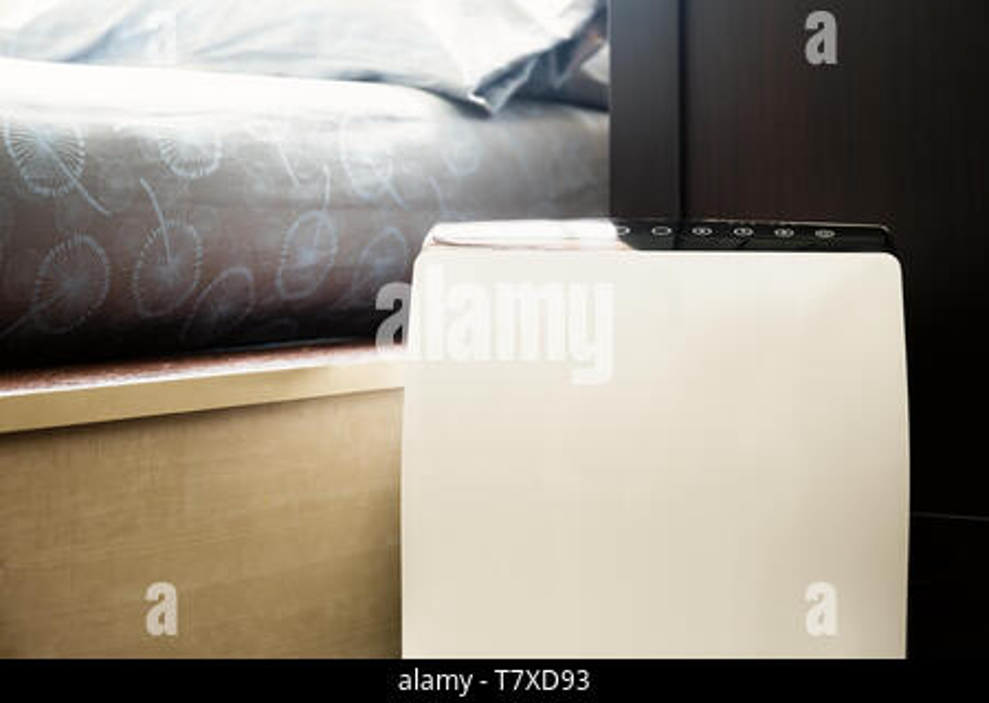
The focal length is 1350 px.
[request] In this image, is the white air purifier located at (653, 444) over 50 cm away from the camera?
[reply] Yes
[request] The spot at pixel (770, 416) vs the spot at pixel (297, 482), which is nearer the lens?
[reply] I'd say the spot at pixel (770, 416).
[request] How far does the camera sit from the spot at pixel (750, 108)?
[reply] Close to 120.3 cm.
